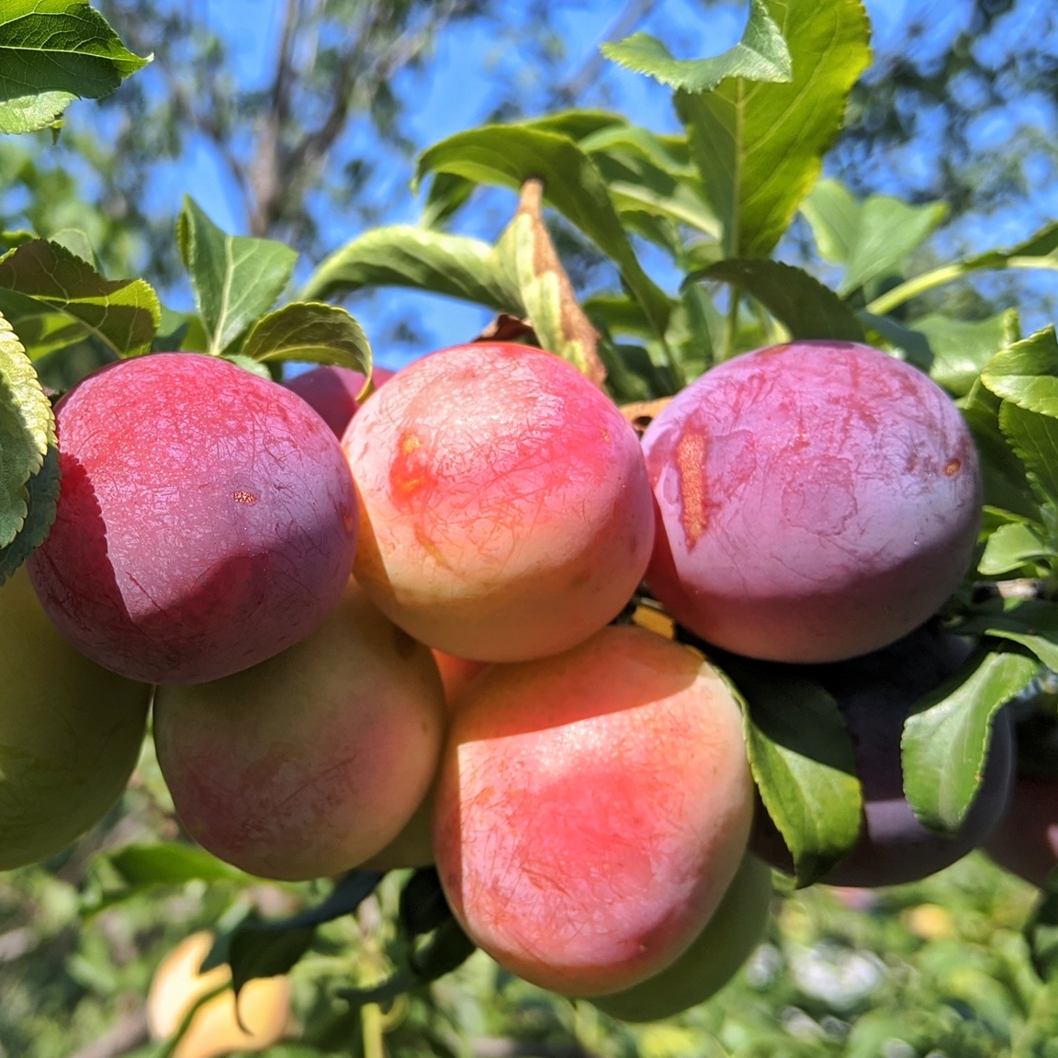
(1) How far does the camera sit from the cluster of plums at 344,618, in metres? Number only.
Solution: 0.204
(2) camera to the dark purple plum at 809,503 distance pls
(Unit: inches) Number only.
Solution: 7.4
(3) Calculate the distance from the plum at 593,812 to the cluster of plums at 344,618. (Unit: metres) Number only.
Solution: 0.048
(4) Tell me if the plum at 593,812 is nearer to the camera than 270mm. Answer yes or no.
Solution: yes
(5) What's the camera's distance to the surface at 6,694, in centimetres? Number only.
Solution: 20.1
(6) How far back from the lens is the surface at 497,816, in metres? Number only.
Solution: 0.201
